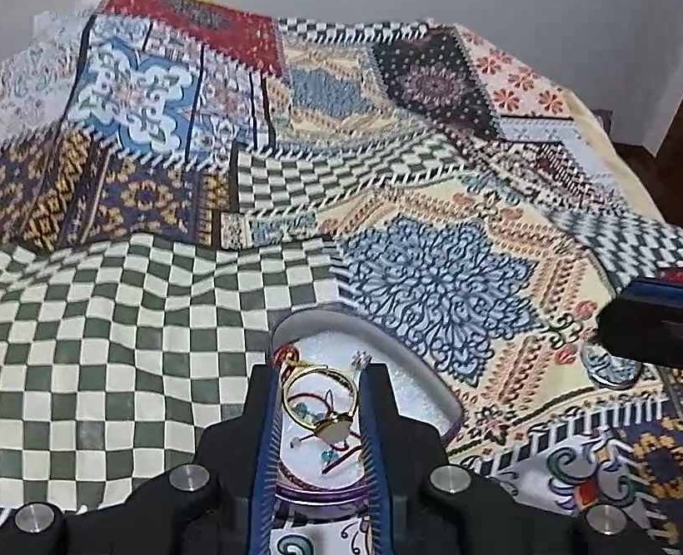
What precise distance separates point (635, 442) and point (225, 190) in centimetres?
35.8

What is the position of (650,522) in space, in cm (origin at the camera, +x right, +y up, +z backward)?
(14.3, -11.5, -18.5)

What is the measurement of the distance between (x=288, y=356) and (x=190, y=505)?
173mm

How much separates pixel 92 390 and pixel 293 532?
116 mm

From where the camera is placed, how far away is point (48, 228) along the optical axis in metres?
0.320

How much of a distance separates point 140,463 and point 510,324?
21.7 cm

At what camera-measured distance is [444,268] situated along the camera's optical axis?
32.3 centimetres

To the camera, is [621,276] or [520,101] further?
[520,101]

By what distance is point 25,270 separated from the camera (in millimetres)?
288

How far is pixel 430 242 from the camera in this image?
13.55 inches

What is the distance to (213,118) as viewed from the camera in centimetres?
46.4

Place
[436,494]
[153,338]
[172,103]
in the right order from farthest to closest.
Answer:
[172,103] → [153,338] → [436,494]

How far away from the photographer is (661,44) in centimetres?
164.1

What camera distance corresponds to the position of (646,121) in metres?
1.941

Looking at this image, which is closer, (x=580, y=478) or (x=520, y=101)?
(x=580, y=478)

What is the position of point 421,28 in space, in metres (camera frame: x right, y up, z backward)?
(0.128, 0.389, -0.732)

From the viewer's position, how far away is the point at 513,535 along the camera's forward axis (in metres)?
0.066

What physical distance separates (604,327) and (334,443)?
13.1 centimetres

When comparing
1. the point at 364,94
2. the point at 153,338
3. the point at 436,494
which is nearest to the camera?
the point at 436,494

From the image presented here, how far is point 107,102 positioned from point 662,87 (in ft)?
7.380

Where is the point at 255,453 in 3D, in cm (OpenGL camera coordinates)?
(-1.5, -3.2, -8.8)

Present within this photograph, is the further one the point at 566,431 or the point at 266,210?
the point at 266,210

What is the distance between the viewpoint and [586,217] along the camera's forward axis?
417 mm
